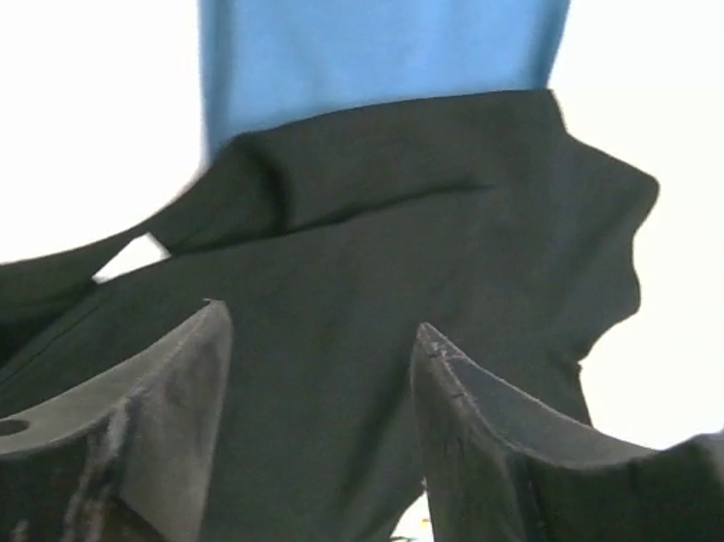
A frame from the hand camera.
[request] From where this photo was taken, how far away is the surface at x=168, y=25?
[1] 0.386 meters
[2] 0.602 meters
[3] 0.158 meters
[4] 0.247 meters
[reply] 4
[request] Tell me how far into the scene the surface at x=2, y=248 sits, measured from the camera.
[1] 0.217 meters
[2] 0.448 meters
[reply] 1
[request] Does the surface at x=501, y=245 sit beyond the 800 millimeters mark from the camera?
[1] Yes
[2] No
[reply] 2
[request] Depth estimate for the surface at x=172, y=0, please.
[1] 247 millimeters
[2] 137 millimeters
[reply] 1
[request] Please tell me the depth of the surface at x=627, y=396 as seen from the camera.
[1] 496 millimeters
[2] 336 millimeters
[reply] 1
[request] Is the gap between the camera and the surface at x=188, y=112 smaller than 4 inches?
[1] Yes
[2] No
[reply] 2
